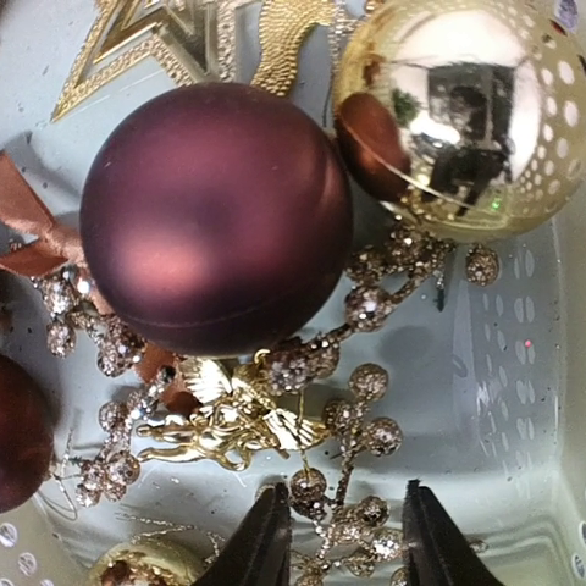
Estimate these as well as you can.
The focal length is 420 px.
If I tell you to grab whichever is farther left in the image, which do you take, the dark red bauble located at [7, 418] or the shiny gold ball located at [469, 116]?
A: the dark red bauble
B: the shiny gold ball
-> A: the dark red bauble
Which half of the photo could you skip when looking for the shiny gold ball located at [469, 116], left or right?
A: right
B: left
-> B: left
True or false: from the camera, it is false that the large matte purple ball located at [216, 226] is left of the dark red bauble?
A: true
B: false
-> A: true
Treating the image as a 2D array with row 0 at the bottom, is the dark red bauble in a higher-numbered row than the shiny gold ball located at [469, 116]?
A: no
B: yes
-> A: no
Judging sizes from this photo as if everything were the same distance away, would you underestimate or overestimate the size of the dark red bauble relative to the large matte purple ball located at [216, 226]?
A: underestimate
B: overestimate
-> A: underestimate
